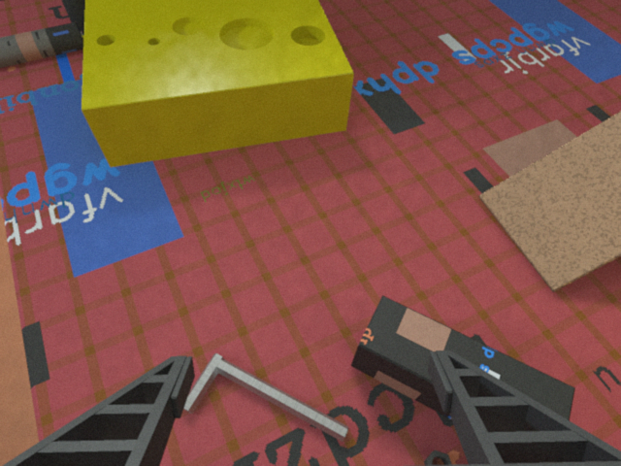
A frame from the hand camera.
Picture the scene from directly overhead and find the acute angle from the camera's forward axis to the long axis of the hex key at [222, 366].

66 deg

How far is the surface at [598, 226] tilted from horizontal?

27 deg

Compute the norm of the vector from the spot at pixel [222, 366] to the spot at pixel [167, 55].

17.8 cm

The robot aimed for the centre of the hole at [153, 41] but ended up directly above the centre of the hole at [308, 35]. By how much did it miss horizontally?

9.3 cm

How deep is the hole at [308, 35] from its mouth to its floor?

0.9 cm

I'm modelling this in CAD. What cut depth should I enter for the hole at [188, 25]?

0.4 cm

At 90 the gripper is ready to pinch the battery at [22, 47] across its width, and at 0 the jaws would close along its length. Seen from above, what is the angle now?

25 deg

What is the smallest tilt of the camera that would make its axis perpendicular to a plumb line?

56 deg

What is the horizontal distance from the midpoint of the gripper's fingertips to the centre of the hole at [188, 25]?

22.7 cm

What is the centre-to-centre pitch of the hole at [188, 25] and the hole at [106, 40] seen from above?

4.9 cm

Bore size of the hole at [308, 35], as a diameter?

2.1 cm

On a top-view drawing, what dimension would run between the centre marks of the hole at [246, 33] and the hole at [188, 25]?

3.7 cm

